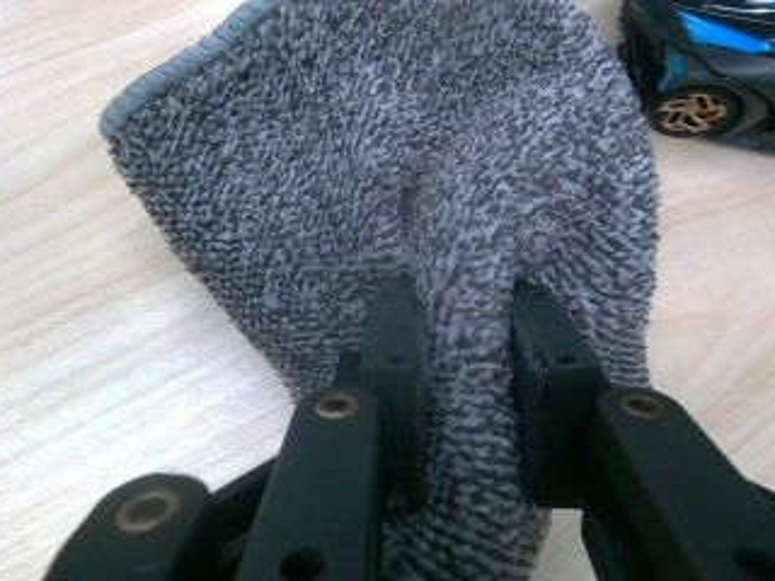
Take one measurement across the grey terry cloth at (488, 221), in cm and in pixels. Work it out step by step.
Physical size ≈ 8.0 cm
Opposite edges: (273, 362), (642, 121)
Apparent size = sqrt((642 - 273)^2 + (362 - 121)^2) = 441 px
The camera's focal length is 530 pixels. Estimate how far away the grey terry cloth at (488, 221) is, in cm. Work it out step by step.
Depth = focal length * physical size / apparent size = 530 * 8.0 / 441 = 9.6 cm
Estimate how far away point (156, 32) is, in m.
0.157
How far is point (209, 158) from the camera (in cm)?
9.4
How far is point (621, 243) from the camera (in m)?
0.091
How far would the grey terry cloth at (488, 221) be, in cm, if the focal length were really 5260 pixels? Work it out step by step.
Depth = focal length * physical size / apparent size = 5260 * 8.0 / 441 = 95.4 cm
